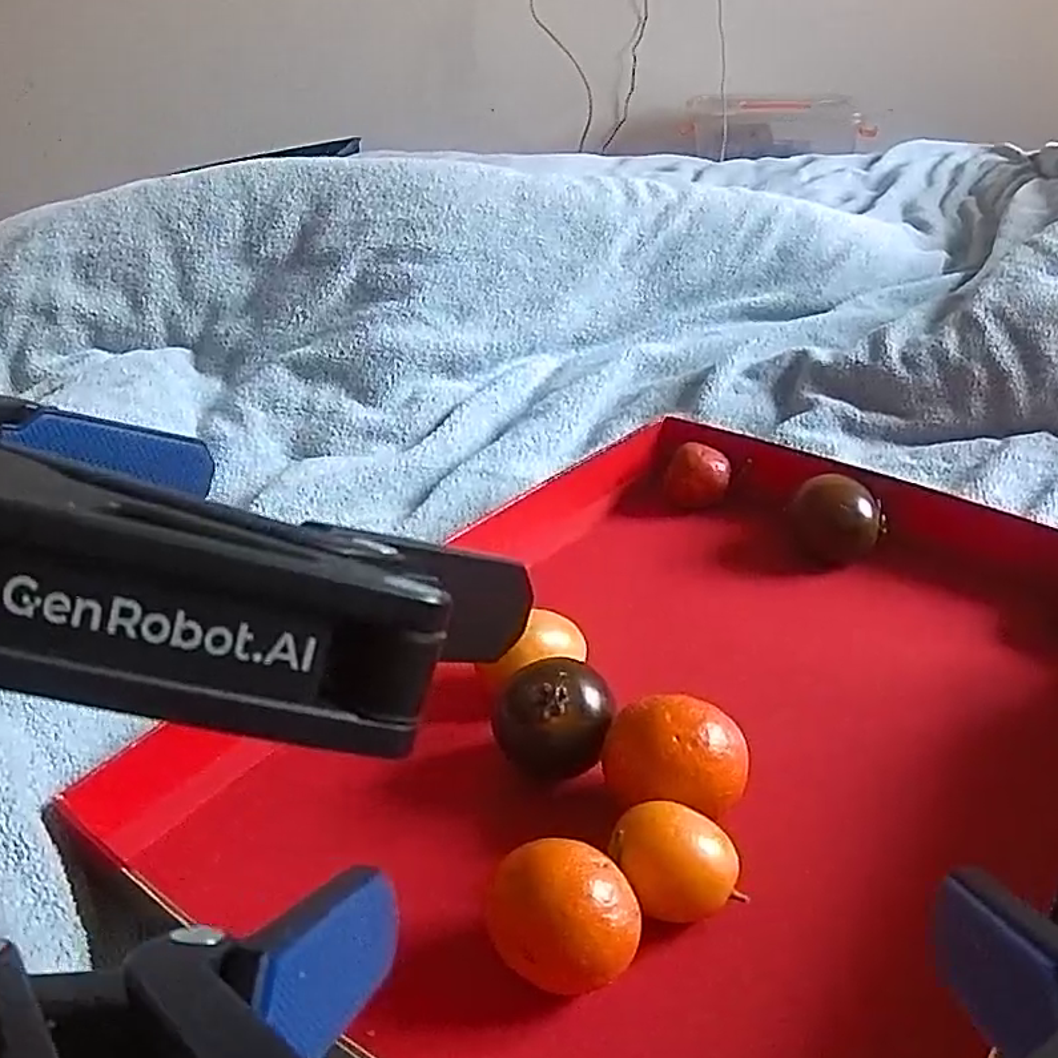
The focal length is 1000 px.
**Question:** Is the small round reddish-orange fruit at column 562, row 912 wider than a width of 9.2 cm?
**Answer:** no

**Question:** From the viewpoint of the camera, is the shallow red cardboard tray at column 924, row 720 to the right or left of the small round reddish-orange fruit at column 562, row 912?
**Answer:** right

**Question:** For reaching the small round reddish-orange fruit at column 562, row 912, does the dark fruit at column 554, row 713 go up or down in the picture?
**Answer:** down

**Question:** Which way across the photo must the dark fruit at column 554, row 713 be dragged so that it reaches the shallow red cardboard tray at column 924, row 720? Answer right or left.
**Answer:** right

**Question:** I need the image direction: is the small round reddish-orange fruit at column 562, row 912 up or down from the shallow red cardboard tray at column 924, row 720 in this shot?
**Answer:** down

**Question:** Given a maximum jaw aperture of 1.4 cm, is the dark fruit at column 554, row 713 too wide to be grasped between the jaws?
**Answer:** yes

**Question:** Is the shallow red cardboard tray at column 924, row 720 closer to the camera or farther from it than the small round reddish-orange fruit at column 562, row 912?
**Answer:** farther

